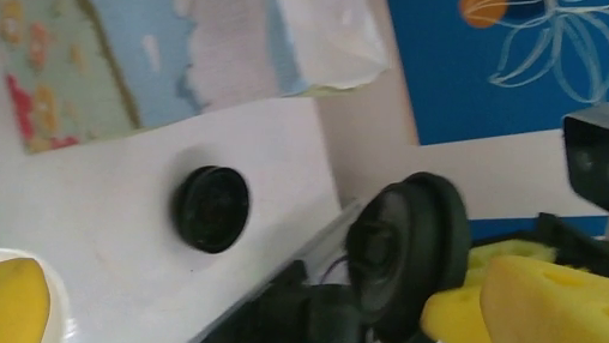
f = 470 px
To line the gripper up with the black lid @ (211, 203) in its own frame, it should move 2.0 inches left and 9.4 inches down.
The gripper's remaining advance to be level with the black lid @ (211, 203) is 13.3 inches.
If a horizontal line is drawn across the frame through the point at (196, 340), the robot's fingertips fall above it.
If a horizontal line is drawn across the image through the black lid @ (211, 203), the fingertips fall below it.
